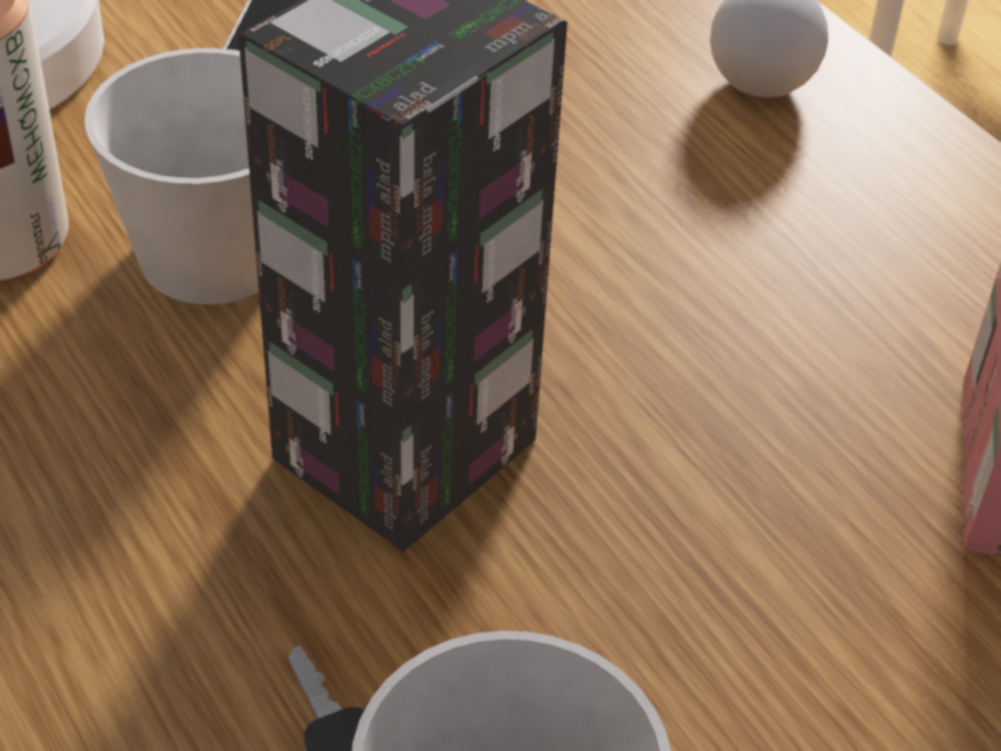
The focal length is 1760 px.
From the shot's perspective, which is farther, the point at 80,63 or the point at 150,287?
the point at 80,63

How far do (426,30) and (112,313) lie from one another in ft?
0.810

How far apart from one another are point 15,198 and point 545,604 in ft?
0.906

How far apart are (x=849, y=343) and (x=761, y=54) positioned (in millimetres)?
162

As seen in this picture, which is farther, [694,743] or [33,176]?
[33,176]

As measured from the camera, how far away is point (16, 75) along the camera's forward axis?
684 millimetres

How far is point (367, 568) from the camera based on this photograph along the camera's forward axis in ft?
2.111

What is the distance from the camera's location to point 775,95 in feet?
2.770

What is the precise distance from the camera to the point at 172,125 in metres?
0.753

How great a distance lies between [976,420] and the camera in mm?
678

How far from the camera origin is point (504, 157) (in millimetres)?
566

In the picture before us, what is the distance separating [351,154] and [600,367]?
0.706ft

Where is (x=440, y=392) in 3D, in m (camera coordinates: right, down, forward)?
(-0.021, 0.006, 0.610)

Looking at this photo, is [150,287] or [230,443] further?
[150,287]

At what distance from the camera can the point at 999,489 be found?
24.95 inches

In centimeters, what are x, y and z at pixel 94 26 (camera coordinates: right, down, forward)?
(-19.4, -16.7, 84.1)

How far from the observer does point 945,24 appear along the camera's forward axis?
2247 mm
